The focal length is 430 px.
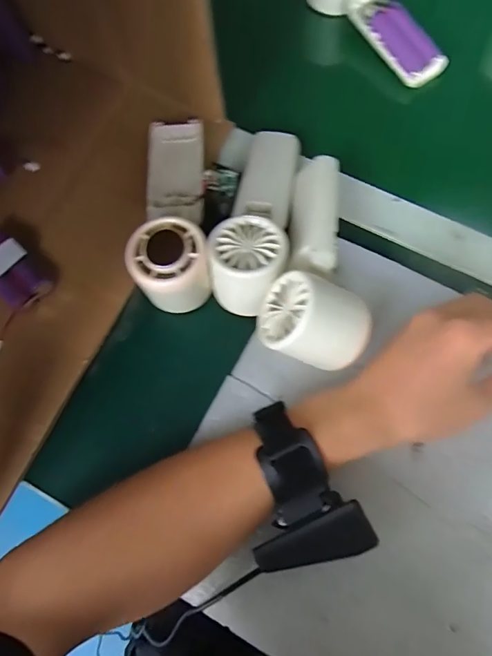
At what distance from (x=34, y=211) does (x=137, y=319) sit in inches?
5.06

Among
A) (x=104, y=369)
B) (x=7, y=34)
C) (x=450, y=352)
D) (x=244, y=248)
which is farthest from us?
(x=7, y=34)

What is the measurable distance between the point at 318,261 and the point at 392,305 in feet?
0.243

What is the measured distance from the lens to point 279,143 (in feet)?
1.193

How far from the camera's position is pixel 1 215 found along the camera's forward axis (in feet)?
1.149

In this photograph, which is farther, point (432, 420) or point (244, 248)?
point (244, 248)

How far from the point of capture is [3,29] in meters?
0.378

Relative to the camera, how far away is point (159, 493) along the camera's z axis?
25.4 centimetres

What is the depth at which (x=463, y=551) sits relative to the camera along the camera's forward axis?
0.921 ft

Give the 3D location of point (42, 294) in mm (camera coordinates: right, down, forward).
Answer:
(-154, -25, 322)

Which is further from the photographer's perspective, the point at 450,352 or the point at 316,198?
the point at 316,198

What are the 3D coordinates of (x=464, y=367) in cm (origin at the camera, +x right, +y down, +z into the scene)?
(12.9, 2.3, 25.1)

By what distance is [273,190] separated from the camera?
34.5 cm

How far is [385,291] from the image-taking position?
327mm

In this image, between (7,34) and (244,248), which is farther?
(7,34)

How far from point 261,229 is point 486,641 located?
0.984ft

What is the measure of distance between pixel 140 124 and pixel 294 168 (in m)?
0.141

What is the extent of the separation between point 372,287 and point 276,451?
0.504 feet

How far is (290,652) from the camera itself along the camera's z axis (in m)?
0.272

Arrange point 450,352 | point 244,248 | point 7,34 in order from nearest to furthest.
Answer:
point 450,352
point 244,248
point 7,34

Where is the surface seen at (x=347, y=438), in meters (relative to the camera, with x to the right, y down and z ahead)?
(0.060, 0.065, 0.251)

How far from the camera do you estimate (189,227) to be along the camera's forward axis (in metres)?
0.301

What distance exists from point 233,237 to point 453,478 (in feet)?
0.741
